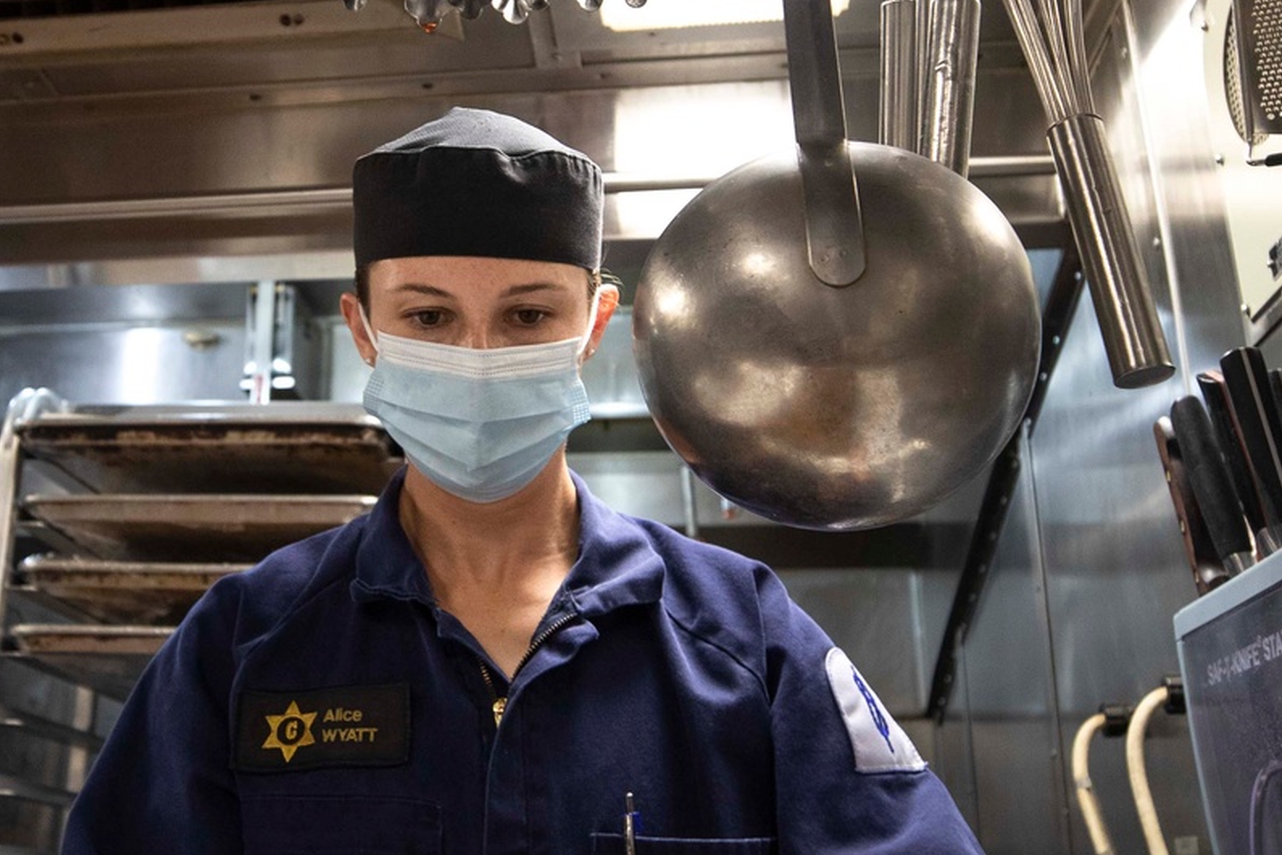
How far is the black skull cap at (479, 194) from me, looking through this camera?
1.37 m.

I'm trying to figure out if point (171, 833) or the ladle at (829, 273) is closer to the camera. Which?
The ladle at (829, 273).

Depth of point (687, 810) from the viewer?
1.41 m.

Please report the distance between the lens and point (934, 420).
0.95 m.

